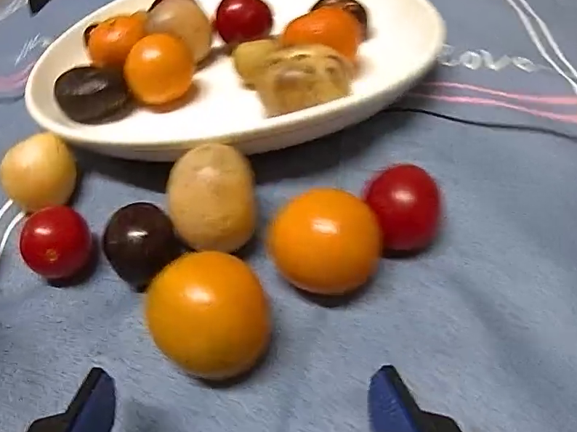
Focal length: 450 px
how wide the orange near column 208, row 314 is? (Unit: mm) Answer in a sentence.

The physical width of the orange near column 208, row 314 comes out to 35 mm.

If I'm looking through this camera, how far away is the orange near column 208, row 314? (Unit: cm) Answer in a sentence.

The distance from the camera to the orange near column 208, row 314 is 12.0 cm.

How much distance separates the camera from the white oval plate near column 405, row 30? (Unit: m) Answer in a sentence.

The white oval plate near column 405, row 30 has a depth from the camera of 0.235 m.

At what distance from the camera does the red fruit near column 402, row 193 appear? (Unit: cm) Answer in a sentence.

The camera sees the red fruit near column 402, row 193 at a depth of 14.6 cm.

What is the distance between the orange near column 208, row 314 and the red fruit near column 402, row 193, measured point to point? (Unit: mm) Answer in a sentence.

Going straight from the orange near column 208, row 314 to the red fruit near column 402, row 193 covers 79 mm.

